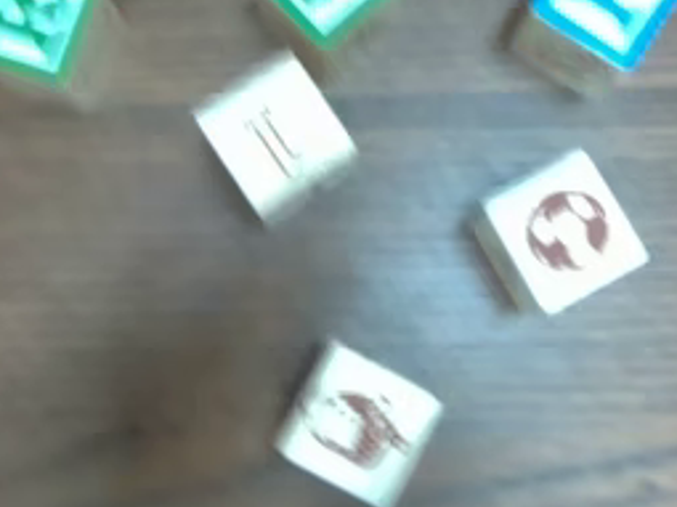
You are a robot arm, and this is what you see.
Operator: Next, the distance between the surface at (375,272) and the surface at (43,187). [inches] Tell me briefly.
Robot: Best guess: 3.9 inches.
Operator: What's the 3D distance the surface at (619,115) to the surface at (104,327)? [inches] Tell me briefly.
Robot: Roughly 6.3 inches in a straight line.
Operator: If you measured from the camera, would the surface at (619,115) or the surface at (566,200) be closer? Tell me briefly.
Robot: The surface at (566,200) is nearer the lens.
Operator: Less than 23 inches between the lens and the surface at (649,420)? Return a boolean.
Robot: true
